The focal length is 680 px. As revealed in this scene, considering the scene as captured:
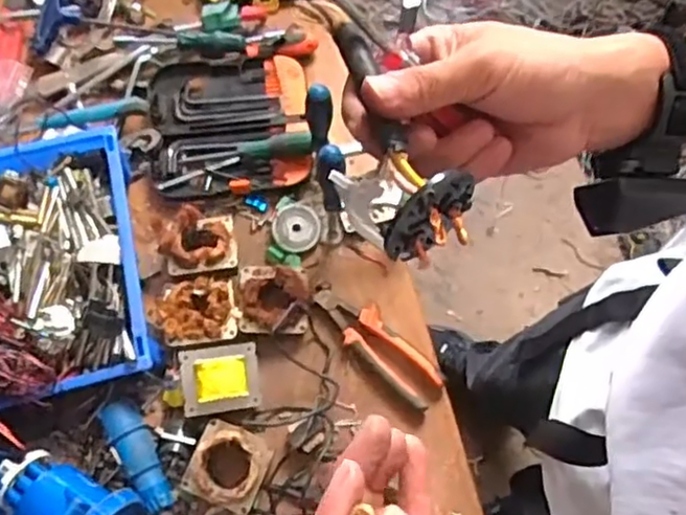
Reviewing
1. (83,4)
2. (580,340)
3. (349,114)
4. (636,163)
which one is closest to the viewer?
(349,114)

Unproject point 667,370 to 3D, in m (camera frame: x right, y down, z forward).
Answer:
(0.212, 0.073, 0.440)

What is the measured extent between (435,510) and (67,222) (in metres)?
0.548

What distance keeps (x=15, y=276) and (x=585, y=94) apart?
697mm

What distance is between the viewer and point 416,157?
0.314 m

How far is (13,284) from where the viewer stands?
79.6 cm

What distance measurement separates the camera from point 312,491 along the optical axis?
75.6cm

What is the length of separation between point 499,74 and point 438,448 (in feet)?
1.908

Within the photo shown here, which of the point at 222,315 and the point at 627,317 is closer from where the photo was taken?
the point at 627,317

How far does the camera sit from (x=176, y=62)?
38.71 inches

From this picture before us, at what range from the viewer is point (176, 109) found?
0.950 meters

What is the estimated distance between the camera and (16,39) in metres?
1.010

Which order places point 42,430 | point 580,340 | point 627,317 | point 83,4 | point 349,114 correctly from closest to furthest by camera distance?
point 349,114
point 627,317
point 580,340
point 42,430
point 83,4

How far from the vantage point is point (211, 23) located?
0.994 meters

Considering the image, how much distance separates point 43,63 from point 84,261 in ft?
1.192

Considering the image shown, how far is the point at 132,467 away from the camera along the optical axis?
2.444 ft

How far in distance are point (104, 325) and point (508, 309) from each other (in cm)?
106.8

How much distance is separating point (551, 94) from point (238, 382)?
54.8cm

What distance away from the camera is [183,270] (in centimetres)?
82.7

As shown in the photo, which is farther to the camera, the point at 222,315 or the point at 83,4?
the point at 83,4

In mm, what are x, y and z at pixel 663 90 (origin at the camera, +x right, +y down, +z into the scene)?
(157, -82, 331)

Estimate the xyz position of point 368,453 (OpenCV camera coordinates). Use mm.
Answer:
(9, 69, 240)
